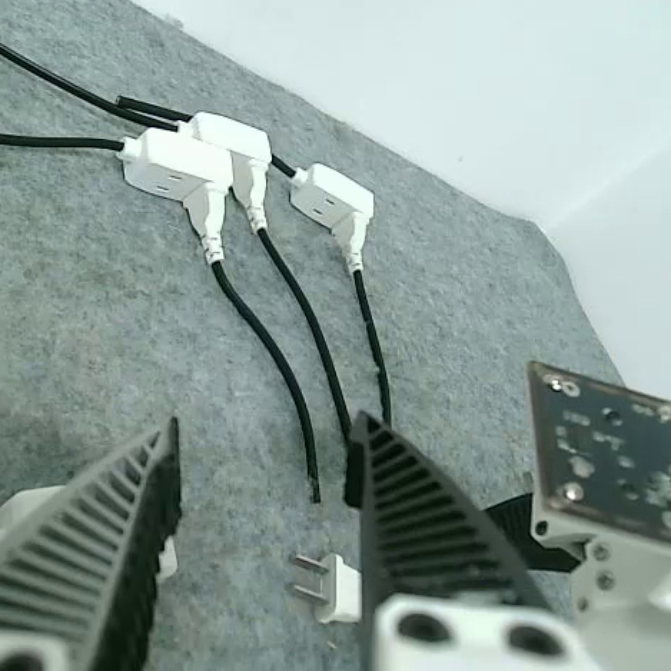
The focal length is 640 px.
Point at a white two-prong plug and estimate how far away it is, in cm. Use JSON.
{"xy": [336, 598], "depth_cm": 25.1}
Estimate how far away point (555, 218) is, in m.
0.75
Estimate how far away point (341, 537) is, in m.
0.28
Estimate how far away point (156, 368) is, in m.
0.27
